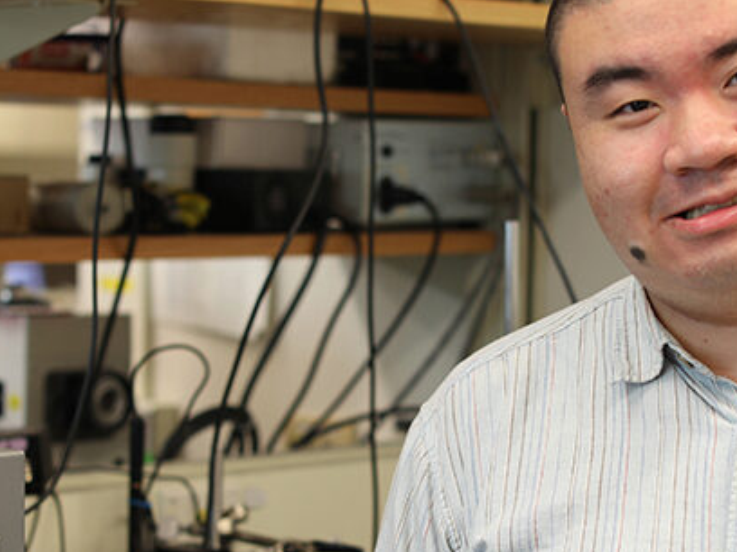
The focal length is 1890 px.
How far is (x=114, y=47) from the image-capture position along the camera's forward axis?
7.04 feet

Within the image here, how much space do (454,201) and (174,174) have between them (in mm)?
499

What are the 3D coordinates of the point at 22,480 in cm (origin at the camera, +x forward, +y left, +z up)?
(134, 25, -15)

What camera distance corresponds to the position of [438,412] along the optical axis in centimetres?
138

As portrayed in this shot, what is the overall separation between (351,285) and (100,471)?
2.79 feet

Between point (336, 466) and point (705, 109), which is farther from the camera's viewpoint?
point (336, 466)

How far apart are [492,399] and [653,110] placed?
0.83 ft

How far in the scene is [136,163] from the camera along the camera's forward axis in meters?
2.77

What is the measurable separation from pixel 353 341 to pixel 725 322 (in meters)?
2.12

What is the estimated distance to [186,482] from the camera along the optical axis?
8.18 ft

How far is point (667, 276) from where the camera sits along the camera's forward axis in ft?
4.09

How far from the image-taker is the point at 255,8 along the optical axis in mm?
2248

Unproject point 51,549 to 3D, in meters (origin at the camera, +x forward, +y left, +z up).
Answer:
(2.30, 0.39, -0.34)

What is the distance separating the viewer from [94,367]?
2.23 m

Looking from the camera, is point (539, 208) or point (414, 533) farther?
point (539, 208)

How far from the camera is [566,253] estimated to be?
3017 millimetres

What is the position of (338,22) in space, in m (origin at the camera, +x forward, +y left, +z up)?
(2.52, 0.04, 0.33)

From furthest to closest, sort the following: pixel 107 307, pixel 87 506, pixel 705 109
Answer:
1. pixel 107 307
2. pixel 87 506
3. pixel 705 109

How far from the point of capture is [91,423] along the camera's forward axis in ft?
8.69

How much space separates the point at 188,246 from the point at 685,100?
1488 millimetres

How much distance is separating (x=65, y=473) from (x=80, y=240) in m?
0.31

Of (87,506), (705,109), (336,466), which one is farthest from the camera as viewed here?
(336,466)
